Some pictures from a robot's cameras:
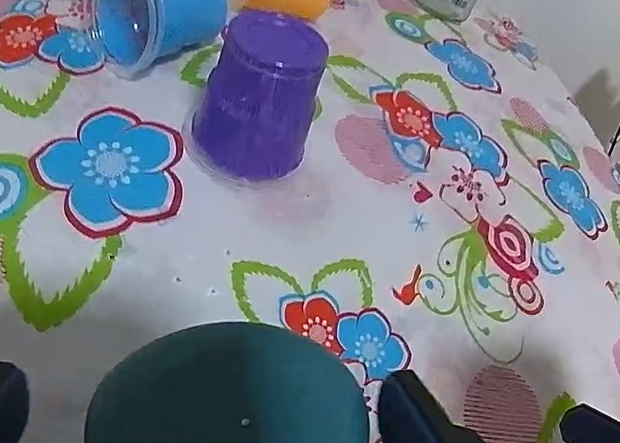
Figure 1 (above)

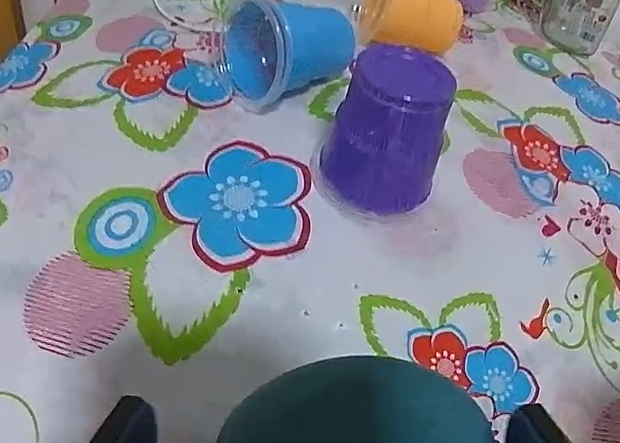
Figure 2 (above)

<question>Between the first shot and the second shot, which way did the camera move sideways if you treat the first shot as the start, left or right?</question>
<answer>Left</answer>
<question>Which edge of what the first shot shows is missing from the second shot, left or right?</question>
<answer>Right</answer>
